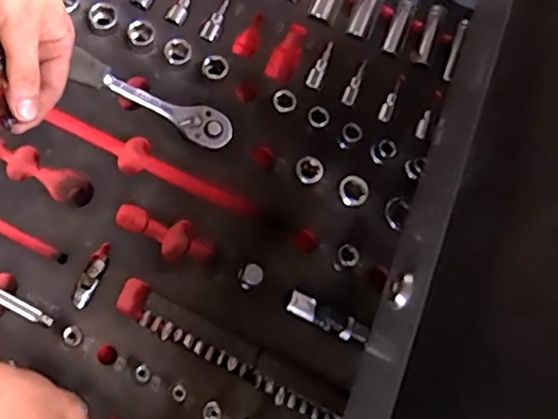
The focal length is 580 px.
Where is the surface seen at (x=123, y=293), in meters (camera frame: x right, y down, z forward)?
(-0.107, 0.057, 0.401)

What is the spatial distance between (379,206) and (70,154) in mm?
230

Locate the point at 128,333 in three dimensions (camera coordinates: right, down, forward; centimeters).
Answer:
(-10.1, 8.1, 39.1)

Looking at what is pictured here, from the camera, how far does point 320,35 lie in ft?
1.599

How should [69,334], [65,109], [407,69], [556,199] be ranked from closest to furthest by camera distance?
[556,199]
[69,334]
[65,109]
[407,69]

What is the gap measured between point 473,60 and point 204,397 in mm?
356

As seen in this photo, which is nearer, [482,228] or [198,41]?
[482,228]

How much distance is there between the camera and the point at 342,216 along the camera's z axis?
1.483ft

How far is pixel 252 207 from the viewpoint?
17.15 inches

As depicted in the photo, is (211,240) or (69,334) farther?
(211,240)

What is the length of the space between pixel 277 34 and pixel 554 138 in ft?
0.751

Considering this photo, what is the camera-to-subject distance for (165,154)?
0.432 metres

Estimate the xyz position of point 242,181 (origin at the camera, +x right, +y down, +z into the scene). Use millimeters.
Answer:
(-29, -21, 438)

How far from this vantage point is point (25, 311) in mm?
377

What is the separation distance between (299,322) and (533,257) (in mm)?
168

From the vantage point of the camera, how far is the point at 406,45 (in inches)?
20.14

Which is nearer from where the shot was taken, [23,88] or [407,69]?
[23,88]

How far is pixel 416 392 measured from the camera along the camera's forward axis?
318 millimetres

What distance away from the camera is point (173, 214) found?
42.6cm

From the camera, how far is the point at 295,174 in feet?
1.462

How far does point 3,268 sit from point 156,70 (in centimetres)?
18.7

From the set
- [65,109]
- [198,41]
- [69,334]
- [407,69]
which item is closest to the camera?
[69,334]

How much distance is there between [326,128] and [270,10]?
0.116m
